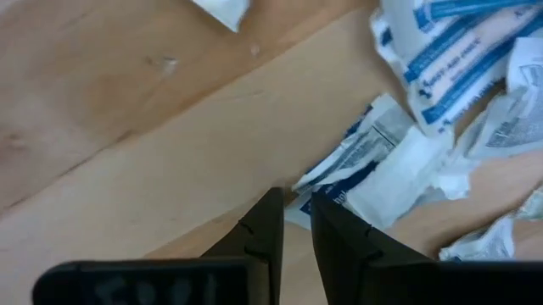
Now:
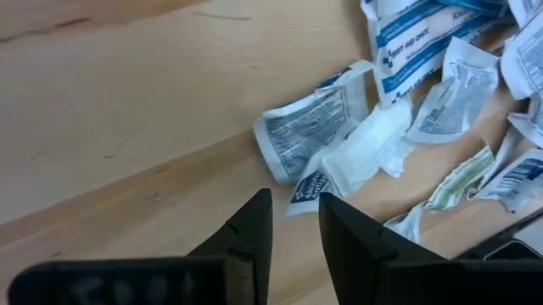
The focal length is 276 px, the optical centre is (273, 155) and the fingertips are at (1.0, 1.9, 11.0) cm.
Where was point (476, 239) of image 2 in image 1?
out of view
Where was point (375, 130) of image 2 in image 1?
[408, 160]
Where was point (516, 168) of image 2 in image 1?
out of view
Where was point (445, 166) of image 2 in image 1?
[540, 172]
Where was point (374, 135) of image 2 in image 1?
[407, 166]
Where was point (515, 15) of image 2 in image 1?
out of view
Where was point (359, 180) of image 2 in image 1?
[393, 214]
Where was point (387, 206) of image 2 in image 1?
[456, 222]
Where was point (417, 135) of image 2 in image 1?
[485, 151]
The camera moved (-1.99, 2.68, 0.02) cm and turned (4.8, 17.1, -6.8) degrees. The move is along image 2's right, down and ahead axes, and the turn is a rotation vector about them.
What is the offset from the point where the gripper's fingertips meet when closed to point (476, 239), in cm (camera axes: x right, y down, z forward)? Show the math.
Same point in image 1: out of view, so can't triangulate
Depth ≈ 23.3 cm
Right of the camera ≈ 17.4 cm
Down from the camera ≈ 7.2 cm
Offset = (right, down, depth) - fingertips = (17.4, 7.2, 23.3) - (1.0, 1.9, 11.0) = (16.4, 5.3, 12.3) cm
Between the fingers? no
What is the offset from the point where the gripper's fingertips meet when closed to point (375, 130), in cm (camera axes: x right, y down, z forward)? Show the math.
Same point in image 1: (408, 160)
Lens distortion: small
Without the rotation = (408, 160) rotated by (-4.8, -17.1, 6.8) degrees = (315, 192)
Disparity in y = 192 - 130 = 62 px
Pixels from centre = 192 - 155 = 37 px
Depth = (focal length · move down - pixels from centre · move ahead) / disparity = (276 · 2.68 - 37 · 0.02) / 62 = (739.68 - 0.74) / 62 = 738.94 / 62 = 11.9 cm
Right of the camera = (x - centre x) · depth / focal length = (375 - 273) · 11.9 / 276 = 4.4 cm
Down from the camera = (y - centre y) · depth / focal length = (130 - 155) · 11.9 / 276 = -1.1 cm
Offset = (right, down, depth) - fingertips = (4.4, -1.1, 11.9) - (1.0, 1.9, 11.0) = (3.4, -3.0, 0.9) cm
Between the fingers? no
